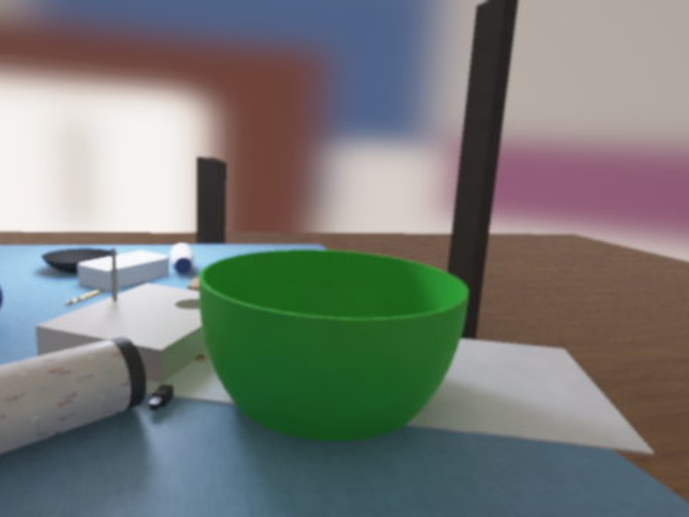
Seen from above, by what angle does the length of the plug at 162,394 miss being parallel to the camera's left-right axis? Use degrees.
about 87°
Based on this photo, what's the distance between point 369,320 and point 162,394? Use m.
about 0.219 metres
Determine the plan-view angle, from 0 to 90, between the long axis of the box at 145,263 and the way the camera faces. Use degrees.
about 25°
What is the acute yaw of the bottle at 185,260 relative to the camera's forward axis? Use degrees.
about 20°
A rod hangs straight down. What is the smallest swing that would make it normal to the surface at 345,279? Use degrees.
about 84°
